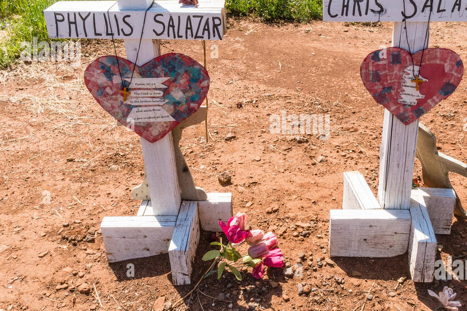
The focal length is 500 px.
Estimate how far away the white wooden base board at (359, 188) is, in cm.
280.5
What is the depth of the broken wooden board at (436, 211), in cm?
273.0
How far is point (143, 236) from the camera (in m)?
2.56
